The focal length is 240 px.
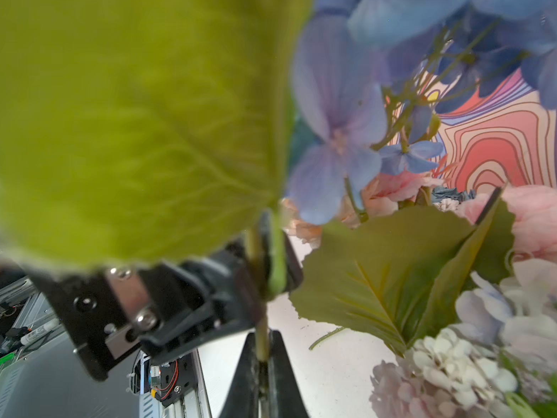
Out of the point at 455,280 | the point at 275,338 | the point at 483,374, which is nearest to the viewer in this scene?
the point at 275,338

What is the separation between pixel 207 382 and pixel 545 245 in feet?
1.693

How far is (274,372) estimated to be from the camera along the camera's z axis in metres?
0.070

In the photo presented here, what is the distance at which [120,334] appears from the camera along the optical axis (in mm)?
106

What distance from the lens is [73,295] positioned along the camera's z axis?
99 mm

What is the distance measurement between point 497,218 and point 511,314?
1.73 inches

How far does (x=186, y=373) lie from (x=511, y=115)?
812 millimetres

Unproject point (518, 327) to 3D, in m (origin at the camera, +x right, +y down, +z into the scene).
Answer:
(0.103, 0.047, 0.109)

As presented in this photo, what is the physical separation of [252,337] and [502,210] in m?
0.138

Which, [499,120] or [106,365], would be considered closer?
[106,365]

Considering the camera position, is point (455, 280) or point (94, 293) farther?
point (455, 280)

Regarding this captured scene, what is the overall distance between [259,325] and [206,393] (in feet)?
1.591

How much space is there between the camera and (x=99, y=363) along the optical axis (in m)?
0.100

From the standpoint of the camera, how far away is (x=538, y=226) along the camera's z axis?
0.143 metres

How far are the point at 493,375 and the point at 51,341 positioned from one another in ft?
3.209

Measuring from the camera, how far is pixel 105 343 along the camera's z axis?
103 mm

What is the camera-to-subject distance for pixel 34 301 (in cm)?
84.3

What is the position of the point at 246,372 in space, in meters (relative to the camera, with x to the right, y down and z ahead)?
(-0.010, 0.045, 0.070)

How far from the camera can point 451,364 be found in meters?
0.113

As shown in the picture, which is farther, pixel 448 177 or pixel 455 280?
pixel 448 177

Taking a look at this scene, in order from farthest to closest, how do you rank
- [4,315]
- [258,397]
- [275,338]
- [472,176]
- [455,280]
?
[4,315]
[472,176]
[455,280]
[275,338]
[258,397]

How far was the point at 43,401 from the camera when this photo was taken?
512 millimetres

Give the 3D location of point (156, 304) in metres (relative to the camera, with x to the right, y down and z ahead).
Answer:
(-0.051, 0.038, 0.097)
